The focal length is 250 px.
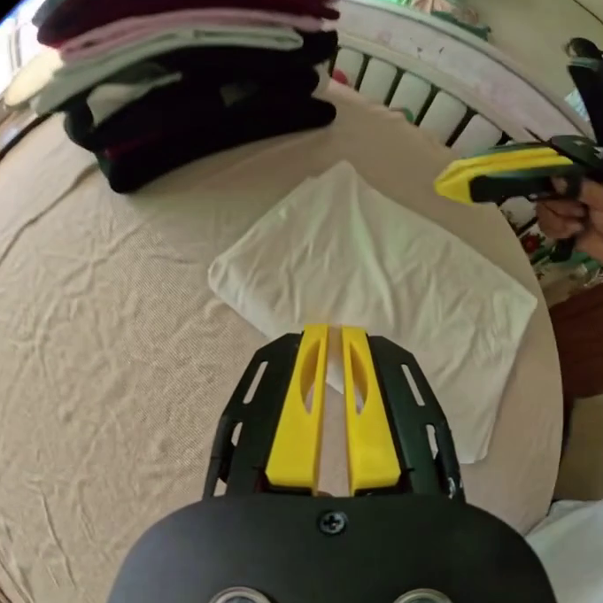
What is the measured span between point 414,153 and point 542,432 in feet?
1.672

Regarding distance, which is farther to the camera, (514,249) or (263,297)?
(514,249)

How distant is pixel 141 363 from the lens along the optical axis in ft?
0.653

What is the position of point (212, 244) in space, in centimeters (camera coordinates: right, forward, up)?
(-9.5, 25.6, 6.0)

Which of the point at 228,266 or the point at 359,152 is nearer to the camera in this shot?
the point at 228,266

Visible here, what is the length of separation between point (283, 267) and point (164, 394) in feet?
0.535

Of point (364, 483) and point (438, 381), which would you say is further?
point (438, 381)

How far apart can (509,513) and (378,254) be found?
14.83 inches

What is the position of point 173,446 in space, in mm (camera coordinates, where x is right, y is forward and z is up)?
(-111, 173, -116)

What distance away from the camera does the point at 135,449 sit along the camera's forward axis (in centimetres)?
16.5

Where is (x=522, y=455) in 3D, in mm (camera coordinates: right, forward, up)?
(283, 198, -194)

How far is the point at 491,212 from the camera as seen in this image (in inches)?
14.44

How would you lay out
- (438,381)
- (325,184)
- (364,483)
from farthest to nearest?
(325,184) → (438,381) → (364,483)

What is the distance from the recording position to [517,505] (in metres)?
0.169

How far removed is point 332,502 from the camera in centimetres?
4.5

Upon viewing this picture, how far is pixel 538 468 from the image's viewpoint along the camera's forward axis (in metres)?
0.191

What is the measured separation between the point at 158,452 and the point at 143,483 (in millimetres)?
33

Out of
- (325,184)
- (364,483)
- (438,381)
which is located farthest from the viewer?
(325,184)

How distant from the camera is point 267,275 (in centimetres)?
24.7

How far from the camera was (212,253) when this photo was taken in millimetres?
252

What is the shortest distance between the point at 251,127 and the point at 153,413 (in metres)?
0.367

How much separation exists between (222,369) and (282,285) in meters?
0.096

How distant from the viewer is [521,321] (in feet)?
0.899
